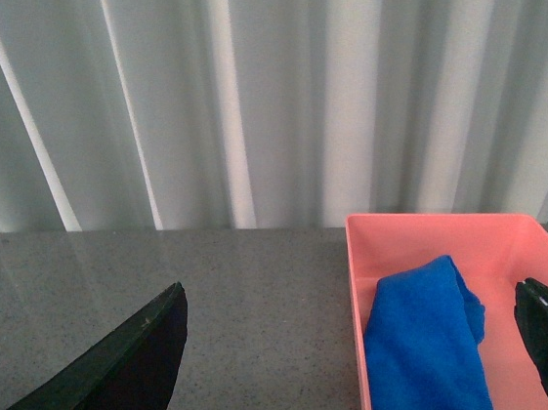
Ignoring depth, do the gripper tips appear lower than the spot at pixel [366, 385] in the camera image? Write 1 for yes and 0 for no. 0
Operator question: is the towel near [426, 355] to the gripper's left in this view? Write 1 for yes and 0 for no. 0
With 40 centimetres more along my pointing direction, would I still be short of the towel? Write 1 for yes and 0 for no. 0
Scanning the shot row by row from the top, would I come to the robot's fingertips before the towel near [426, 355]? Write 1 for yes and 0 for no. 1
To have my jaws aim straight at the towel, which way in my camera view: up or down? Down
